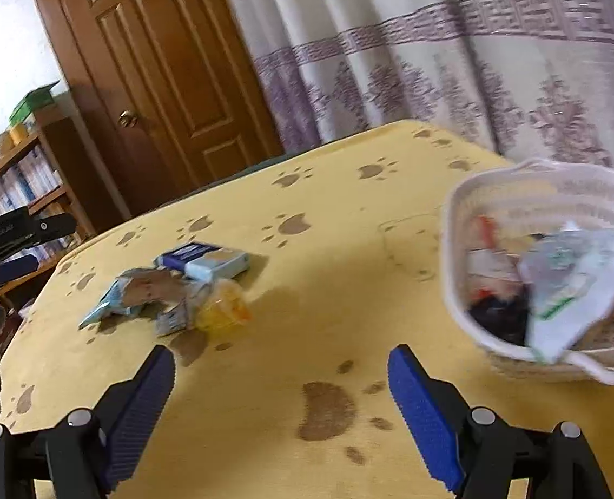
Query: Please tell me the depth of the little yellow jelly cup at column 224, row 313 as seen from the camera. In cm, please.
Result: About 26.5 cm
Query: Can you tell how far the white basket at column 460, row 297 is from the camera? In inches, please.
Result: About 5.8 in
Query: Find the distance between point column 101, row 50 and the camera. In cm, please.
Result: About 99.5 cm
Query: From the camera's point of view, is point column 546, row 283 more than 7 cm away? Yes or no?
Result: Yes
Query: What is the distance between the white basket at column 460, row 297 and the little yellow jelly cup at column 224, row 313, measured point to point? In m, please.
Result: About 0.187 m
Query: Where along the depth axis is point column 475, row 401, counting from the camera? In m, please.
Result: About 0.164 m
